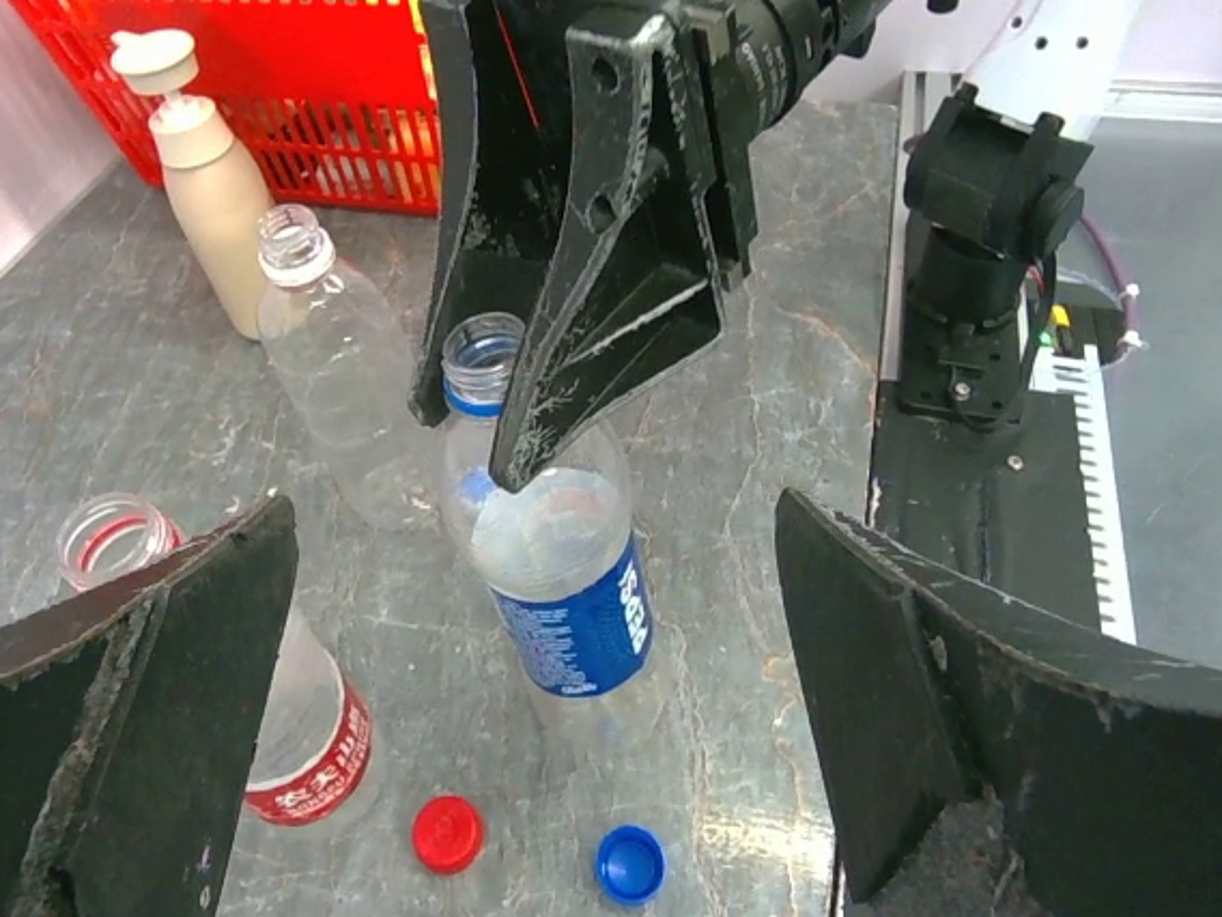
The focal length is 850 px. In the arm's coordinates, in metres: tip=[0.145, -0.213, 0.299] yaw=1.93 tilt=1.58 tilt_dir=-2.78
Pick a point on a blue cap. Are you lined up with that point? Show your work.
Blue cap: at (631, 864)
Going straight down, the gripper lands at: (631, 882)
Error right in the picture: about 0.001 m
Error up in the picture: about 0.007 m
Picture right, in the arm's axes = (cos(yaw), sin(yaw)) = (cos(1.93), sin(1.93)) = (-0.352, 0.936)
Picture up, in the arm's axes = (-sin(yaw), cos(yaw)) = (-0.936, -0.352)
Move = error right * picture right + error up * picture up = 0.001 * (-0.352, 0.936) + 0.007 * (-0.936, -0.352) = (-0.007, -0.002) m
New position = tip + move = (0.145, -0.213) + (-0.007, -0.002) = (0.138, -0.215) m
Length of the move = sqrt((-0.007)^2 + (-0.002)^2) = 0.007 m
Lined up (within 0.02 m)? 0.007 < 0.02, so yes
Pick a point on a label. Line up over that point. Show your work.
Label: at (584, 642)
Going straight down, the gripper lands at: (631, 882)
Error right in the picture: about -0.006 m
Error up in the picture: about 0.050 m
Picture right, in the arm's axes = (cos(yaw), sin(yaw)) = (cos(1.93), sin(1.93)) = (-0.352, 0.936)
Picture up, in the arm's axes = (-sin(yaw), cos(yaw)) = (-0.936, -0.352)
Move = error right * picture right + error up * picture up = -0.006 * (-0.352, 0.936) + 0.050 * (-0.936, -0.352) = (-0.045, -0.023) m
New position = tip + move = (0.145, -0.213) + (-0.045, -0.023) = (0.100, -0.236) m
Length of the move = sqrt((-0.045)^2 + (-0.023)^2) = 0.051 m
Lined up before moving (within 0.02 m)? 0.051 >= 0.02, so no
